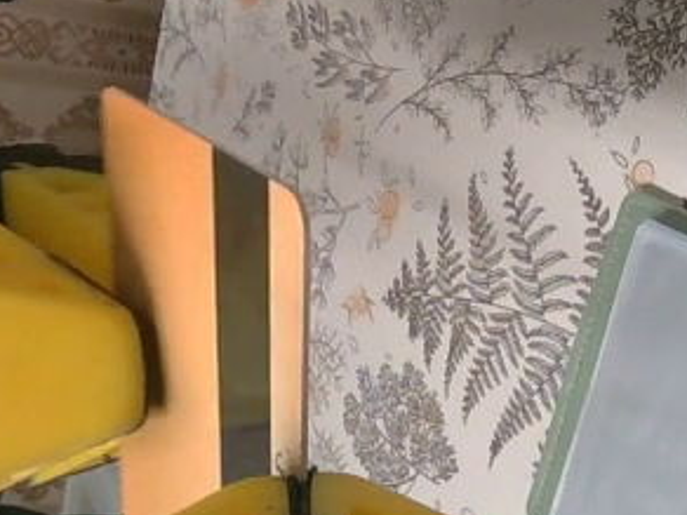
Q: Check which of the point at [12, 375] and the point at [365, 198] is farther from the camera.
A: The point at [365, 198] sits farther back.
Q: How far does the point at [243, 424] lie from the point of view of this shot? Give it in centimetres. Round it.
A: Roughly 10 cm.
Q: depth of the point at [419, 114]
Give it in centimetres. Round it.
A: Somewhere near 35 cm.
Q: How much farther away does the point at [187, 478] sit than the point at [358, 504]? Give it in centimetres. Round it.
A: The point at [187, 478] is farther by 3 cm.
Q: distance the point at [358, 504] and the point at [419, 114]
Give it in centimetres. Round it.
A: It comes to 27 cm.
